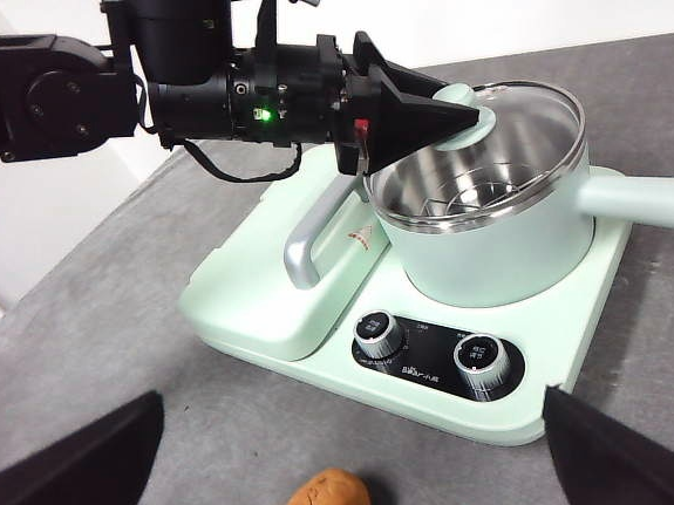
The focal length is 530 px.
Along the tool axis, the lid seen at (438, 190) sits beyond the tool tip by 33.1 cm.
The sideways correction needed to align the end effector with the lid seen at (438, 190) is 7.1 cm right.
